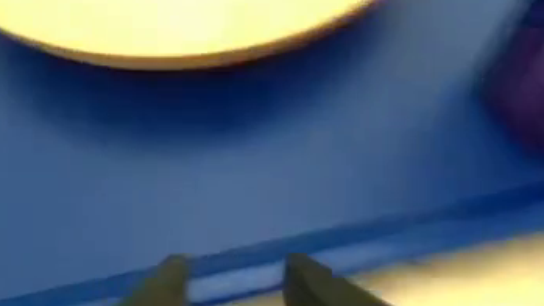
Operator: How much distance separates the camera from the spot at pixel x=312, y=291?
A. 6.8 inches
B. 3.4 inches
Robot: B.
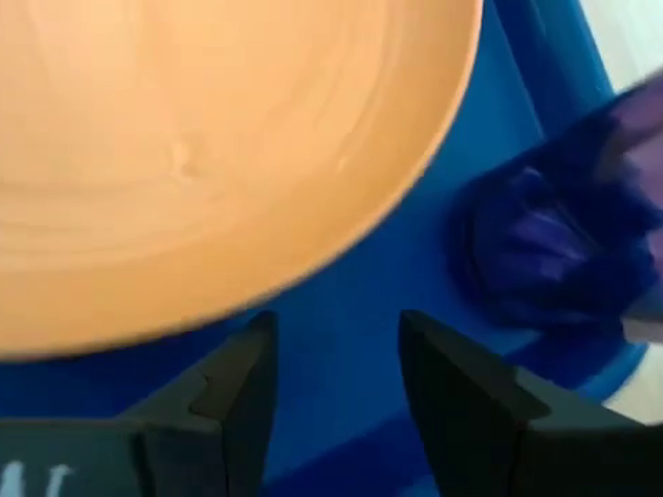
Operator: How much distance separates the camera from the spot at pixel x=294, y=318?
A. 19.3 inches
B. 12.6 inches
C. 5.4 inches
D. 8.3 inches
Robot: C.
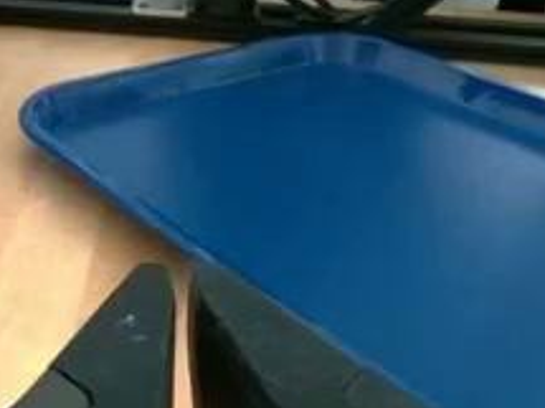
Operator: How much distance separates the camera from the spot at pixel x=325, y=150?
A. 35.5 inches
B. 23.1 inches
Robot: B.
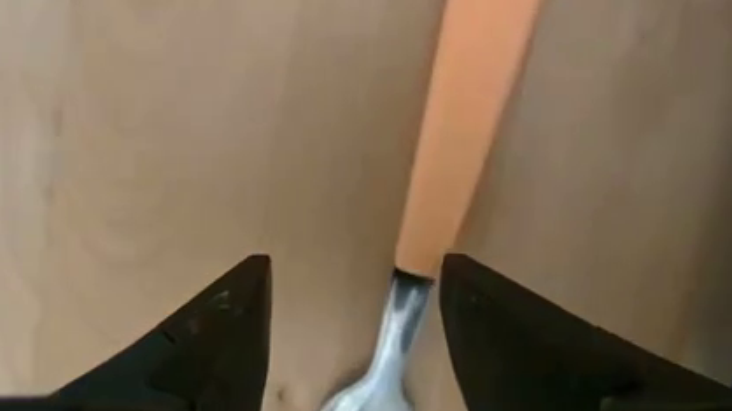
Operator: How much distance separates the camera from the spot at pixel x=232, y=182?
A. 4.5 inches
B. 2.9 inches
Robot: A.
